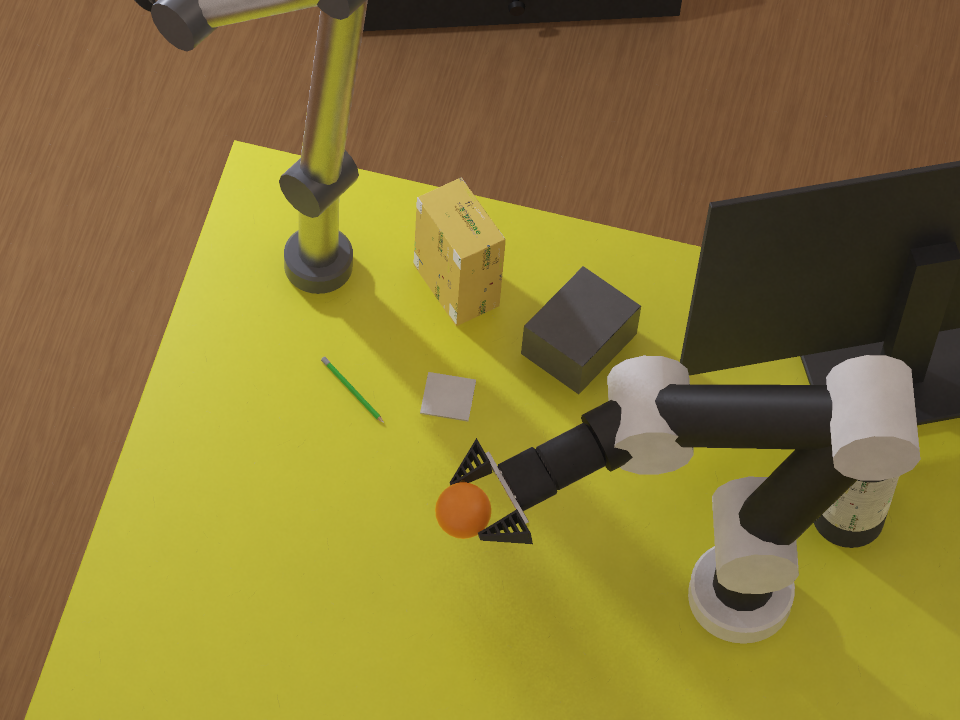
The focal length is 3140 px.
Depth estimate for the box at 580,330, please. Reply in plain English.
Approximately 3.84 metres.
The pencil at 352,389 and the spot at 281,142: which is further from the camera? Reply in plain English.
The spot at 281,142 is deeper.
From where this photo was taken, how far away is the spot at 656,411? Reply in plain English.
Maybe 3.52 metres.
Which one is farther, camera-wise: the spot at 763,597 or the spot at 279,57? Reply in plain English.
The spot at 279,57, by depth.
Tell me the distance from the viewpoint to the tile at 448,396. Reply in plain English.
Estimated at 3.86 metres.
Give the depth of the spot at 269,476 relative to the camera. Reply in plain English.
3.79 metres, roughly.
The spot at 180,618 is how far from the camera? Reply in plain English.
It's roughly 3.68 metres from the lens.
Let me check the distance from the box at 580,330 to the tile at 448,396. Reply in plain English.
The distance is about 0.18 metres.
